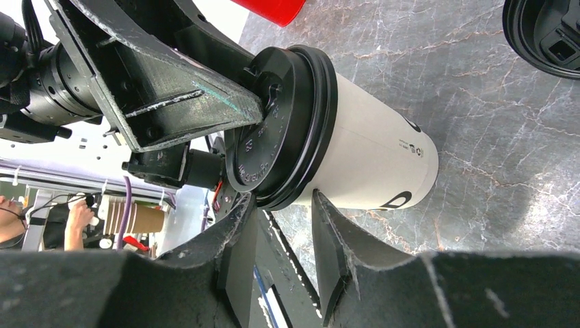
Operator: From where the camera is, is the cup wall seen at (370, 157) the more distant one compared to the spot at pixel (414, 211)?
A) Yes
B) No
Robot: B)
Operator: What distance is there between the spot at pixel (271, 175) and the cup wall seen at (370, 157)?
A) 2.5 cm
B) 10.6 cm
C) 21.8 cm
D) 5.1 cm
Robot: D)
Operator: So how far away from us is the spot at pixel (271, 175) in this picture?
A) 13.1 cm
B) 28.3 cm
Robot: A)
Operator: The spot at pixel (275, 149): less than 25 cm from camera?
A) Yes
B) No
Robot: A)
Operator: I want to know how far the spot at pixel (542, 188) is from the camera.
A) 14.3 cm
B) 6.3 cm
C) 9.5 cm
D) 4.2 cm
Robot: A)
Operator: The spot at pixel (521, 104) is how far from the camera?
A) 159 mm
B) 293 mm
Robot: A)
